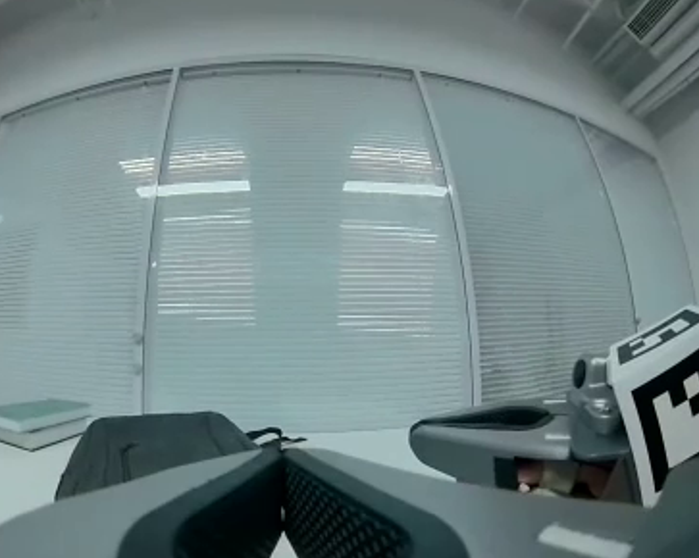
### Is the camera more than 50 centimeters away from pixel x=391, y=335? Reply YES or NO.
YES

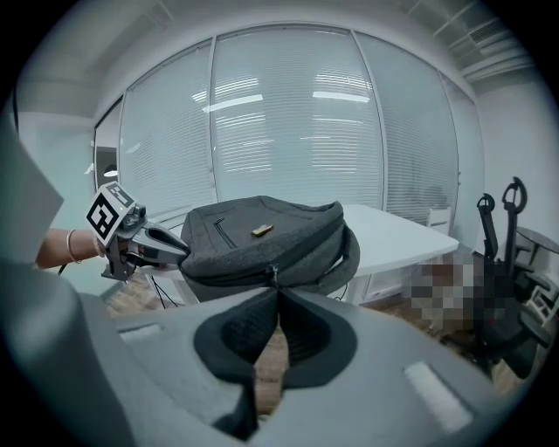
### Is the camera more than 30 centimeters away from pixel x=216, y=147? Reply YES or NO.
YES

